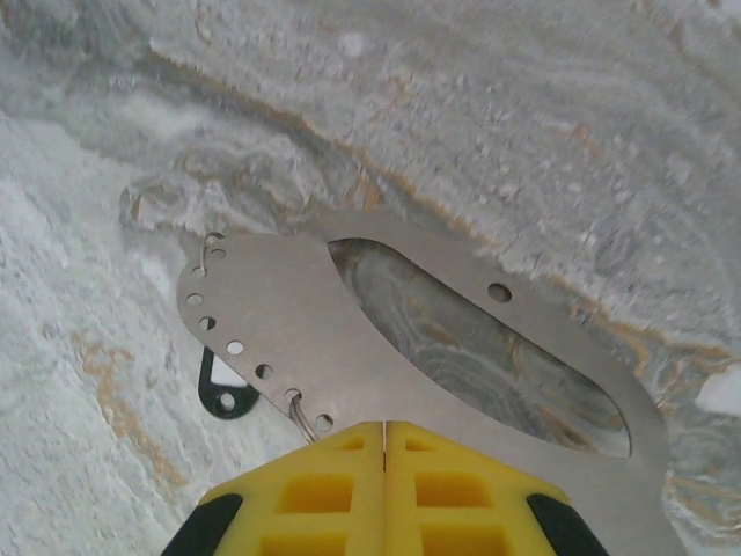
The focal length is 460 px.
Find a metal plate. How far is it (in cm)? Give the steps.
Location: (276, 298)
Edge pixels: (207, 258), (667, 456)
Span in the image = √((667 - 207)² + (456 - 258)²) = 501 px
Physical span ≈ 16.2 cm
Distance from the camera = focal length × physical span / span in the image = 460 × 16.2 / 501 = 14.9 cm
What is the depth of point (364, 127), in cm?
16.9
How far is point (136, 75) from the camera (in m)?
0.186
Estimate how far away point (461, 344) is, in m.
0.153
